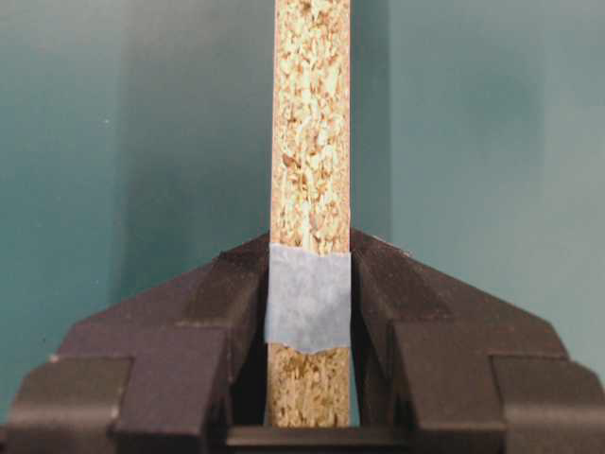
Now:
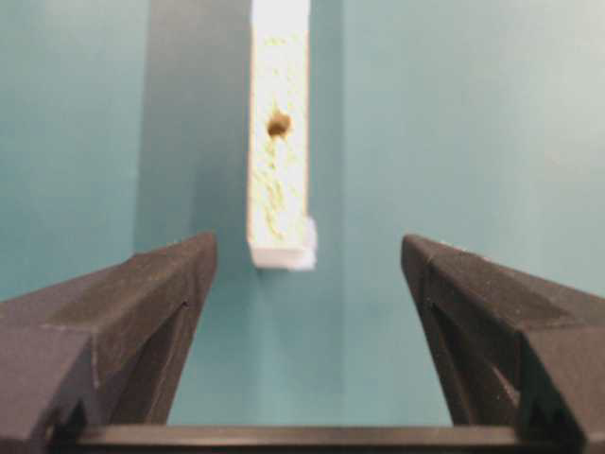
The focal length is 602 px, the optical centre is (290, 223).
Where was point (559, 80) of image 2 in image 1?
out of view
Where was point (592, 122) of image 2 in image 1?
out of view
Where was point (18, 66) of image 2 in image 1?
out of view
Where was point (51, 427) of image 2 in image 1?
on the gripper
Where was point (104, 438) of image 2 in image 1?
on the gripper
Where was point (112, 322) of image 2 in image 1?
on the gripper
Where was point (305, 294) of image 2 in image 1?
out of view
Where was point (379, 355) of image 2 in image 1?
out of view
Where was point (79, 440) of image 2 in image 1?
on the gripper
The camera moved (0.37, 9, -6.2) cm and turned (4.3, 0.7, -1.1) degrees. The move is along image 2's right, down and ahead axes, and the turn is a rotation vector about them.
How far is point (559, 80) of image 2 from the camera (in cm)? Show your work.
Match in image 1: out of view, so can't triangulate
Depth ≈ 23.7 cm
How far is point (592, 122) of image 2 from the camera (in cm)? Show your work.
Match in image 1: out of view, so can't triangulate
Depth ≈ 23.5 cm
